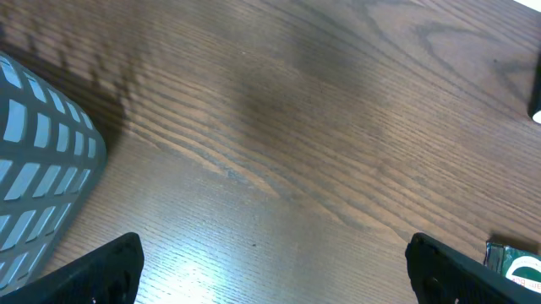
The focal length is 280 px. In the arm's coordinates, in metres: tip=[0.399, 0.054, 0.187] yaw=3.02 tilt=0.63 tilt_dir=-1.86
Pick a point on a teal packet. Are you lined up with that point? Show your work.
Teal packet: pixel (516, 263)
Where the gripper would land, going straight down: (248, 214)
Gap right in the picture ≈ 0.286 m
Gap up in the picture ≈ -0.050 m
Picture right, in the arm's axes = (cos(yaw), sin(yaw)) = (cos(3.02), sin(3.02)) = (-0.993, 0.121)
Picture up, in the arm's axes = (-sin(yaw), cos(yaw)) = (-0.121, -0.993)
Move = gap right × picture right + gap up × picture up = 0.286 × (-0.993, 0.121) + (-0.050) × (-0.121, -0.993) = (-0.278, 0.084) m
Target = tip + move = (0.399, 0.054) + (-0.278, 0.084) = (0.121, 0.138) m
Length of the move = √((-0.278)² + 0.084²) = 0.290 m
Lined up (within 0.02 m)? 0.290 ≥ 0.02, so no
